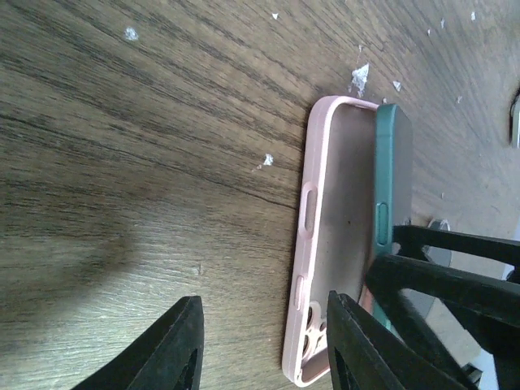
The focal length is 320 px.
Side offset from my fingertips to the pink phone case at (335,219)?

right 3.6 centimeters

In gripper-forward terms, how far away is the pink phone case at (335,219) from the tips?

7.1 centimeters

